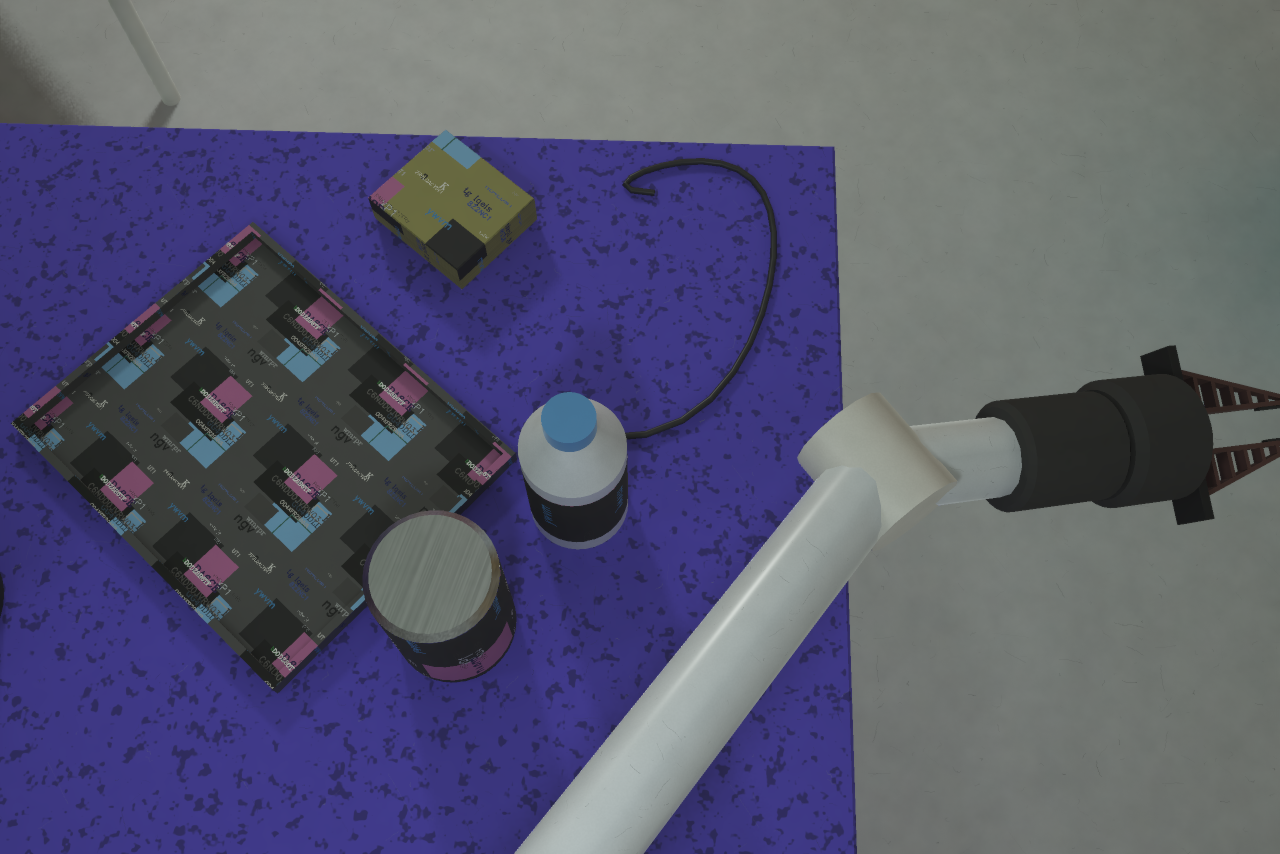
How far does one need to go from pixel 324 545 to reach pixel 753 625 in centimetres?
35.0

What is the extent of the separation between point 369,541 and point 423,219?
0.730 feet

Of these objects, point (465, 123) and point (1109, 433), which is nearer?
point (1109, 433)

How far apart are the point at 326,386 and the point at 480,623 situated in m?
0.241

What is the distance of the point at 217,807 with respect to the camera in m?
0.745

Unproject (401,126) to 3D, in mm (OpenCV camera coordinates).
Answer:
(-368, -463, 1977)

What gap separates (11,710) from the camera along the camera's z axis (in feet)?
2.514

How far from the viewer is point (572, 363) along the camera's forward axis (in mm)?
856

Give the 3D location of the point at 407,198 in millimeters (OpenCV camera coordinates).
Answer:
(-158, -156, 874)

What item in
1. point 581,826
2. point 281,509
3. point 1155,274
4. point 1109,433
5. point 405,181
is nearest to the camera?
point 581,826

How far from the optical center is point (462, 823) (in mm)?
742

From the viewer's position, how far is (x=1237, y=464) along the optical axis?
0.702 meters

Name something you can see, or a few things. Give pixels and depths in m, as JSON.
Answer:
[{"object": "bottle", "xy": [575, 470], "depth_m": 0.707}, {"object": "can", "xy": [441, 595], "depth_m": 0.681}]

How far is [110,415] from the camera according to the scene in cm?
83.7

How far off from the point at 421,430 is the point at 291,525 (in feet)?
0.332

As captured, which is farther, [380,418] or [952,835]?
[952,835]

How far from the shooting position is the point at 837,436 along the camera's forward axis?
610 mm

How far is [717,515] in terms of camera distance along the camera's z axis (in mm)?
815
